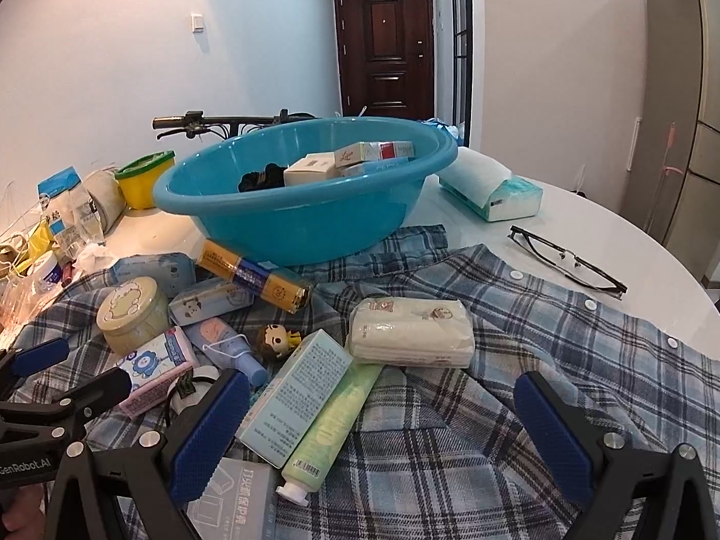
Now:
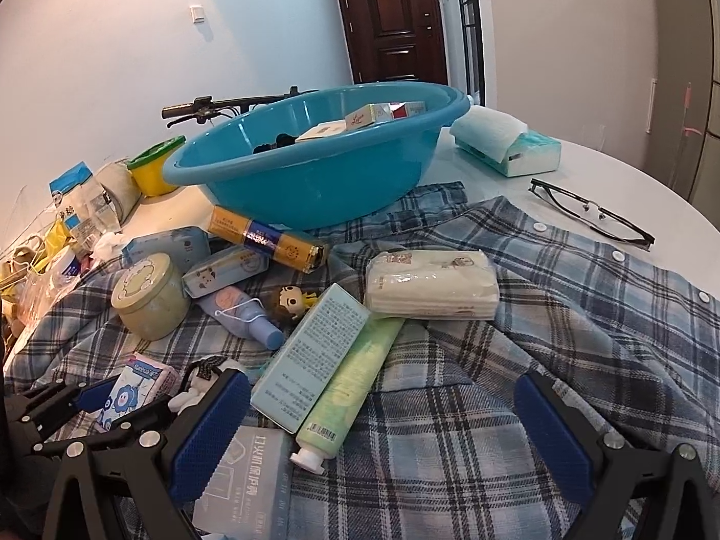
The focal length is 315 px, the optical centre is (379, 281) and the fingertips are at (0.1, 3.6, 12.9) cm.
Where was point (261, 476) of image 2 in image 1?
[249, 506]
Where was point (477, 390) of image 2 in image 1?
[451, 434]
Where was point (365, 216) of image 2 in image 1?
[349, 255]
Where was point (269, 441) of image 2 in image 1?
[257, 475]
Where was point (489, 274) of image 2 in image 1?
[466, 327]
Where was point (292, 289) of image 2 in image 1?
[277, 327]
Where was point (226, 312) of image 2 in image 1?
[212, 346]
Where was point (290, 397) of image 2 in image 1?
[278, 435]
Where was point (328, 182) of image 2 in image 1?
[316, 223]
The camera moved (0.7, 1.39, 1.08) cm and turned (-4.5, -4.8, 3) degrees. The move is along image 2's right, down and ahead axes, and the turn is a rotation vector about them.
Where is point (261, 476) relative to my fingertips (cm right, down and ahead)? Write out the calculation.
In image 1: (249, 506)
Lens distortion: too large to triangulate
Depth by eye ≈ 11.9 cm
Right of the camera ≈ -5.5 cm
Down from the camera ≈ 9.1 cm
Offset = (right, down, depth) − fingertips = (-5.5, 9.1, 11.9) − (0.1, 3.6, 12.9) = (-5.6, 5.5, -1.0) cm
Between the fingers? no
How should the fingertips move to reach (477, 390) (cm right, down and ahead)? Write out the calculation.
In image 1: (451, 434)
Lens distortion: too large to triangulate
Depth by eye ≈ 14.6 cm
Right of the camera ≈ 4.9 cm
Down from the camera ≈ 5.5 cm
Offset = (right, down, depth) − fingertips = (4.9, 5.5, 14.6) − (0.1, 3.6, 12.9) = (4.8, 1.9, 1.7) cm
Between the fingers? no
